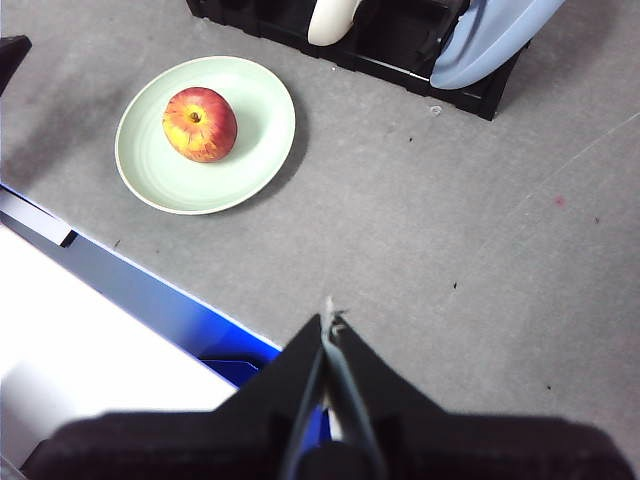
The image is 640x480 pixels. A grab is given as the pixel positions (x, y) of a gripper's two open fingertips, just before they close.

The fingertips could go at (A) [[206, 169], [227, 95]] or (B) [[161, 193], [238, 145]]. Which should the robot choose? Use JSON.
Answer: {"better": "A", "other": "slips"}

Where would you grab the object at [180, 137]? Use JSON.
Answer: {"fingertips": [[166, 153], [241, 108]]}

